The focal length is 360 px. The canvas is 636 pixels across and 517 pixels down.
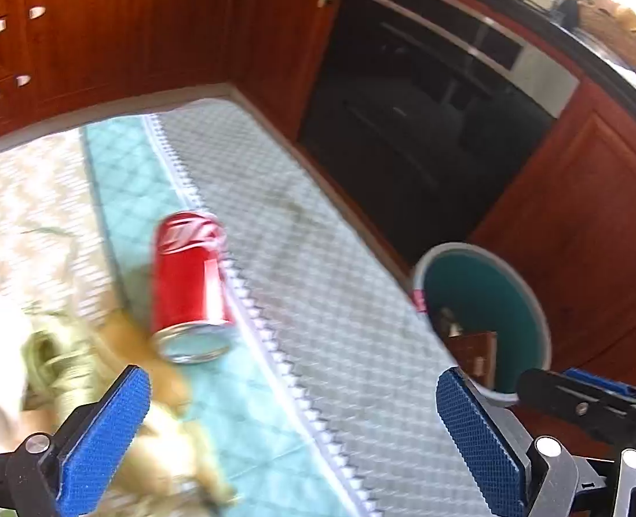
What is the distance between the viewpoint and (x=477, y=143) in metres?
0.63

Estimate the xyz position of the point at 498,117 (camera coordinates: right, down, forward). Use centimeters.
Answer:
(34.1, -26.5, 57.0)

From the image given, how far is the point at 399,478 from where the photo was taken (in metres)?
0.21

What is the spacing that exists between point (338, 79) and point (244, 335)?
821mm

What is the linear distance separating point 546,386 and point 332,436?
0.485 ft

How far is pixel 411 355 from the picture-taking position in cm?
28.3

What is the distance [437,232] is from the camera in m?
0.79

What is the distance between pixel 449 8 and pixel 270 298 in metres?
0.66

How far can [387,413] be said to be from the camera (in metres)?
0.24

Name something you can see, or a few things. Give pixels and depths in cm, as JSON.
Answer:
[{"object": "red can", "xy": [191, 287], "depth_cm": 20.5}, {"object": "dark oven", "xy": [428, 110], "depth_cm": 69.2}]

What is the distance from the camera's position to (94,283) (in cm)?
23.9

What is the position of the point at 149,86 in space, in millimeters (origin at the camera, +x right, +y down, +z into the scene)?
(-617, -654, 1115)

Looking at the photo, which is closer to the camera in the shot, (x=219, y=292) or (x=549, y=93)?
(x=219, y=292)

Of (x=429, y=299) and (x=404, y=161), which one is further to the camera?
(x=404, y=161)

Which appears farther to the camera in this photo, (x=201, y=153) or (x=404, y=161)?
(x=404, y=161)

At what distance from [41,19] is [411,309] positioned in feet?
4.09

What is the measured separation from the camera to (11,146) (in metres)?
0.86

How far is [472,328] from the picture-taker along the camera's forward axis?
56.2cm
